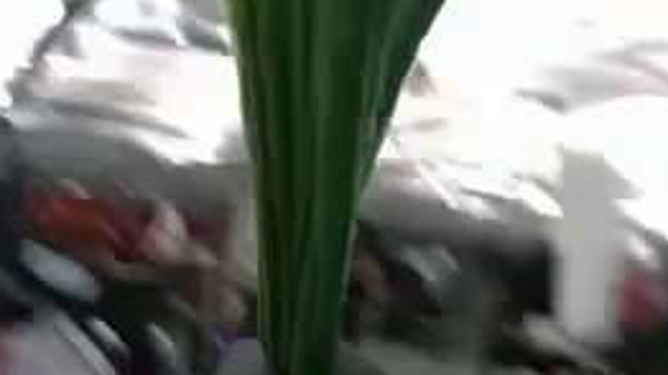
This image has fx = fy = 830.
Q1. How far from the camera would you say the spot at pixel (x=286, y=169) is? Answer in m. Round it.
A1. 0.1 metres

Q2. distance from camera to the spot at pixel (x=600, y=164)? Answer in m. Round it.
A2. 3.9 metres

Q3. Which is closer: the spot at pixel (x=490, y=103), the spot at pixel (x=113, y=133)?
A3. the spot at pixel (x=113, y=133)

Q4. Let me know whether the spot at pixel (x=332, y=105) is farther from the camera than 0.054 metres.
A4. yes

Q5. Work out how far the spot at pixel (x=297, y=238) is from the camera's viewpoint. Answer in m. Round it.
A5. 0.1 metres

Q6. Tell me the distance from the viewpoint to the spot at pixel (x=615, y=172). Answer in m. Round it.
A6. 3.9 metres

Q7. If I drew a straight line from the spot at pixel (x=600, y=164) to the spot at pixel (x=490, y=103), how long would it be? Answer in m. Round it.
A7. 0.6 metres

